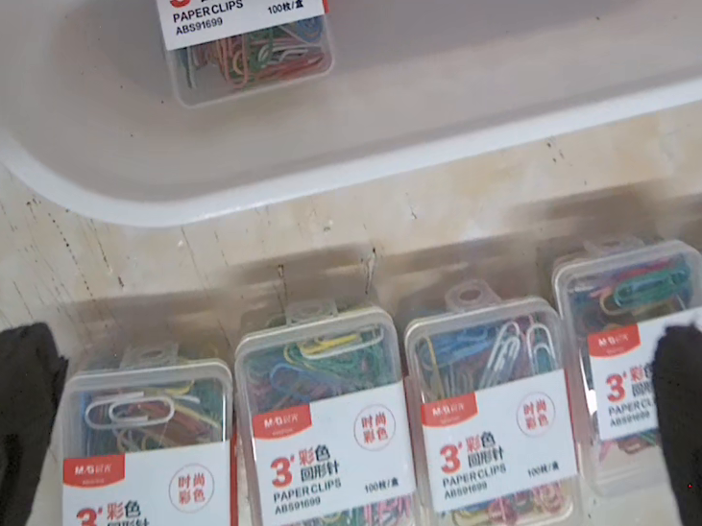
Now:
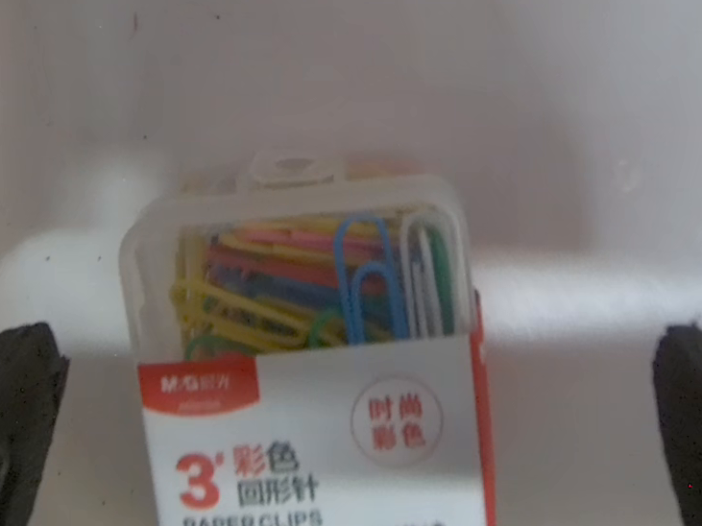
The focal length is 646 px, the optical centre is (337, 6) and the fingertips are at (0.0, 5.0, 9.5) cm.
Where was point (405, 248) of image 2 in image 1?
out of view
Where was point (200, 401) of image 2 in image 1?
out of view
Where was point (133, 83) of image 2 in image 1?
out of view
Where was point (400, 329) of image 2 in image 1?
out of view
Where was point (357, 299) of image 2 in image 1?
out of view
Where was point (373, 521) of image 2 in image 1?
[267, 1]
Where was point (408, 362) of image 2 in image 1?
out of view
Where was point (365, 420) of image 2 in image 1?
out of view
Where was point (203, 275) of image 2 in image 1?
out of view
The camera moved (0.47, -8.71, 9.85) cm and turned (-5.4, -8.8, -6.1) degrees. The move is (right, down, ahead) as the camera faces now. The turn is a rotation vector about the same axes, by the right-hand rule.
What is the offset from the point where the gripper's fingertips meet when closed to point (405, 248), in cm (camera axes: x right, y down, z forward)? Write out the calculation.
Match in image 1: out of view, so can't triangulate
Depth ≈ 8.7 cm
Right of the camera ≈ 0.9 cm
Down from the camera ≈ 3.1 cm
Offset = (right, down, depth) − fingertips = (0.9, 3.1, 8.7) − (0.0, 5.0, 9.5) = (0.9, -1.9, -0.8) cm
Between the fingers? no
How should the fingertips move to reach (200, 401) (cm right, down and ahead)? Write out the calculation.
Match in image 1: out of view, so can't triangulate
Depth ≈ 8.9 cm
Right of the camera ≈ -1.9 cm
Down from the camera ≈ 5.1 cm
Offset = (right, down, depth) − fingertips = (-1.9, 5.1, 8.9) − (0.0, 5.0, 9.5) = (-1.9, 0.1, -0.6) cm
Between the fingers? yes
